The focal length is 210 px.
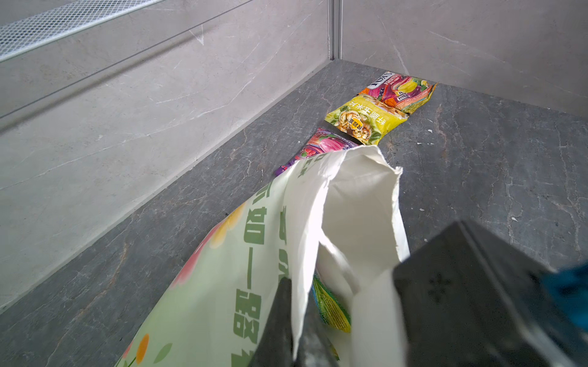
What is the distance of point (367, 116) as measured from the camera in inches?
17.09

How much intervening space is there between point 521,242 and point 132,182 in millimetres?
697

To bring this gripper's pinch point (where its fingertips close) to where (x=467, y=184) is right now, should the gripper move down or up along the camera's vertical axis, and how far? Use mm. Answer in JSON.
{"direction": "up", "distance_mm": 33}

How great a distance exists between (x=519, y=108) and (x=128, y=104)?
805 mm

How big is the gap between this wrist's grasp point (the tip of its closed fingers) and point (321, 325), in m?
0.030

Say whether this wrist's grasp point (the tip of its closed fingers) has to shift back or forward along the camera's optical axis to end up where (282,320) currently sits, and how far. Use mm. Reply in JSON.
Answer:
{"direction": "back", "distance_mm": 27}

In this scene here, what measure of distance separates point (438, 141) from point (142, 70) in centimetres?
59.3

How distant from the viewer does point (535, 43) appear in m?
0.435

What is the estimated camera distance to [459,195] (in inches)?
13.80

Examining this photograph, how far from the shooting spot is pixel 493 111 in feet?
1.488

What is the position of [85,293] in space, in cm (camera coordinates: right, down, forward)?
(-35.4, 19.0, 34.8)

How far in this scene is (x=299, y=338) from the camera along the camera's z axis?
62 mm

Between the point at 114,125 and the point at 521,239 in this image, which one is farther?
the point at 114,125

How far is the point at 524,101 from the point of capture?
0.496 meters

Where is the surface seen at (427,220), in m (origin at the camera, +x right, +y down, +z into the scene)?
(0.217, 0.071, 0.333)

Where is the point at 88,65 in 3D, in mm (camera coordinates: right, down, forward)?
(-328, -161, 326)

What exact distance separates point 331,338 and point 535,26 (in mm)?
674

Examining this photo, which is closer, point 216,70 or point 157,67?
point 157,67

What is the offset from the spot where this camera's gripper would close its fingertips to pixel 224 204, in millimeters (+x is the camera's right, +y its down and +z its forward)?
(-139, 6, 320)

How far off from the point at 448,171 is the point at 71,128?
0.664 m

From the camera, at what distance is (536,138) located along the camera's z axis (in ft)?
1.292

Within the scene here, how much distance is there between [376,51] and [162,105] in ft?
2.098

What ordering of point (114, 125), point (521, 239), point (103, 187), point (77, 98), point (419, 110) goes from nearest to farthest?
1. point (521, 239)
2. point (77, 98)
3. point (114, 125)
4. point (103, 187)
5. point (419, 110)

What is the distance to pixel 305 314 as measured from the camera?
0.227 ft

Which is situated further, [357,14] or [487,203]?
[357,14]

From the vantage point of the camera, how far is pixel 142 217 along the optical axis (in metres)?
0.426

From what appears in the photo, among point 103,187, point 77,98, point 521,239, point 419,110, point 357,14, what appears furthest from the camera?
point 357,14
